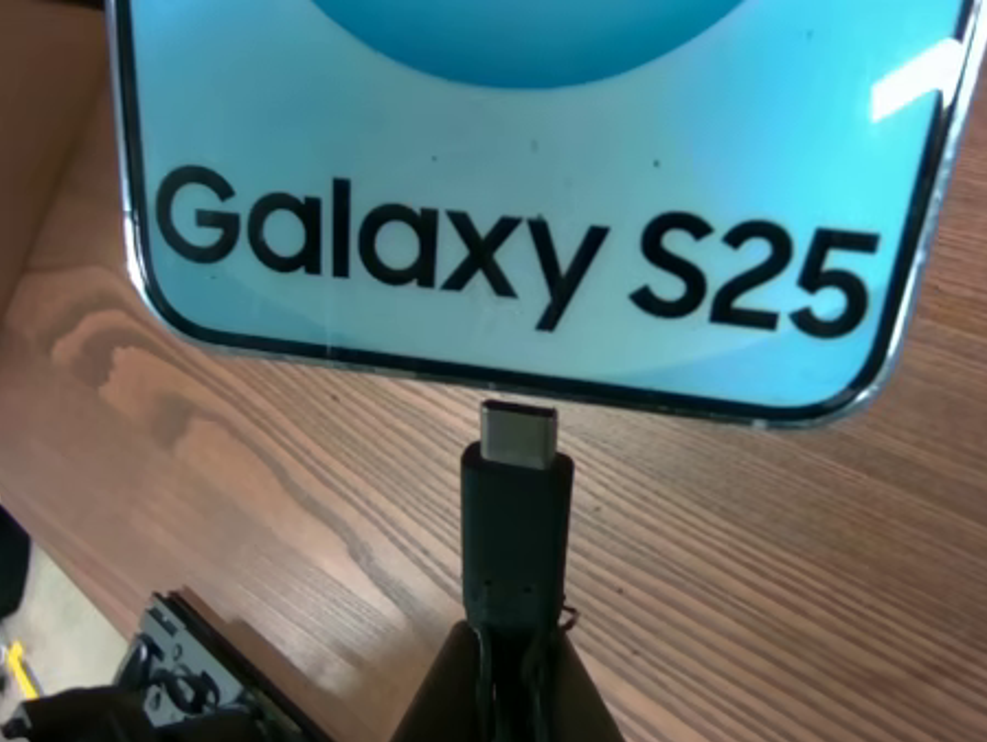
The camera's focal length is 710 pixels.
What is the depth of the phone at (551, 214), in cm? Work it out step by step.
Physical span ≈ 6.9 cm
Endpoints: (126, 214), (937, 214)
Span in pixels = 937 − 126 = 811 px
Distance = focal length × physical span / span in pixels = 710 × 6.9 / 811 = 6.0 cm
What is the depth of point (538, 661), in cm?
7.9
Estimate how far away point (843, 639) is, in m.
0.311
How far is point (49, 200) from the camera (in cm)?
71.6
